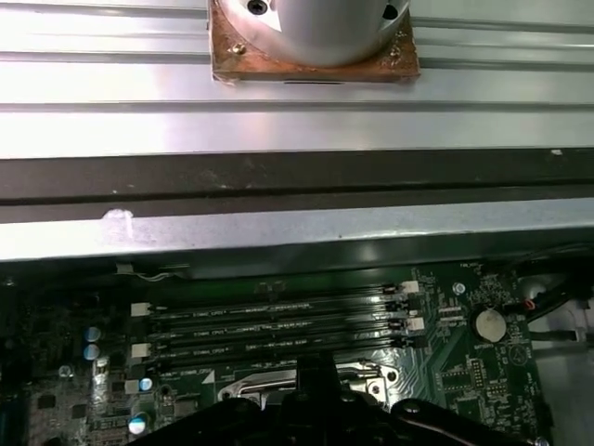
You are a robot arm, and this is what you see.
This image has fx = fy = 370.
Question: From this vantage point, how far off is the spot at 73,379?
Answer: 19.0 cm or so.

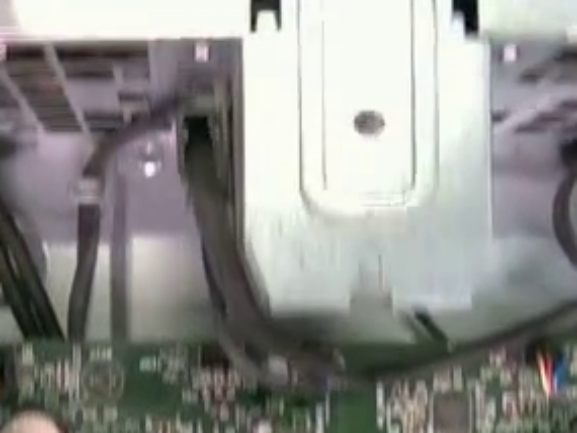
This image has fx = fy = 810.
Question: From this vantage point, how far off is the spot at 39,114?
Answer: 21.7 cm or so.

